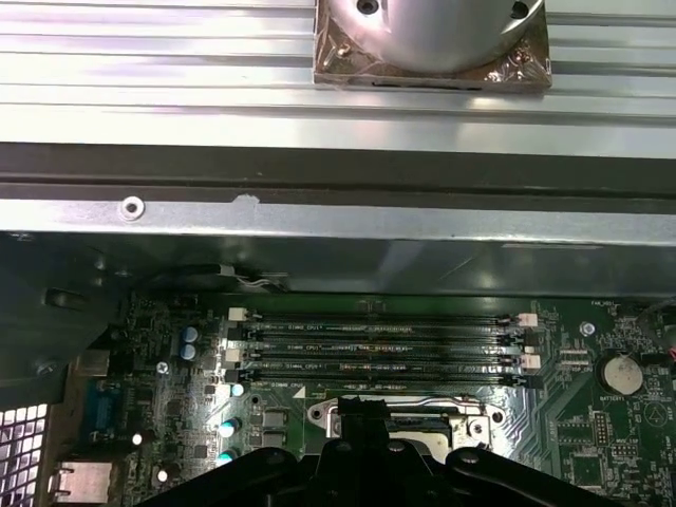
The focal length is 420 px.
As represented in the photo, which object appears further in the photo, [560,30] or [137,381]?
[560,30]

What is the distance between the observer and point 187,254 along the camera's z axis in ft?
0.524

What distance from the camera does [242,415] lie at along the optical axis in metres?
0.220

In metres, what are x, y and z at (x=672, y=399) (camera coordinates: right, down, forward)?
(0.180, 0.076, 0.222)

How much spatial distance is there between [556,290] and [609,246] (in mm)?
138

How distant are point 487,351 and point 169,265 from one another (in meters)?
0.166

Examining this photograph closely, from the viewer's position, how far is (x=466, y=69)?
27.5 cm

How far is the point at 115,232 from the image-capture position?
85 millimetres

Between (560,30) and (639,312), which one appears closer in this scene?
(639,312)

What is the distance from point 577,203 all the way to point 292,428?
182 mm

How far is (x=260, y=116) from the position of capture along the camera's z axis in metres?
0.273

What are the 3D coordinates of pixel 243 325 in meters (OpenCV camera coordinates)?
(-0.049, 0.035, 0.217)

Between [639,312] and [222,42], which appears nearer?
[639,312]

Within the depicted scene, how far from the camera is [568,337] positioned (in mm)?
229

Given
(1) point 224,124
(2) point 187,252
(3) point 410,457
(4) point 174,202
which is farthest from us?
(1) point 224,124

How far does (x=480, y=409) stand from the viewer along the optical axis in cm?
21.8

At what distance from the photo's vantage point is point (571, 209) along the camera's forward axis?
0.085 meters

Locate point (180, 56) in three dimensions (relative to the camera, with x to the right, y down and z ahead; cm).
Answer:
(-10.8, -13.9, 28.4)

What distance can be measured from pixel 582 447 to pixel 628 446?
2.5cm

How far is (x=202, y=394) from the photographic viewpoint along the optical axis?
222mm

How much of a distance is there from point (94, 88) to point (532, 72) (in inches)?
11.55

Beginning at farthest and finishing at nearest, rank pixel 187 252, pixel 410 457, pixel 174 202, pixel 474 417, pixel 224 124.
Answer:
pixel 224 124, pixel 474 417, pixel 187 252, pixel 410 457, pixel 174 202
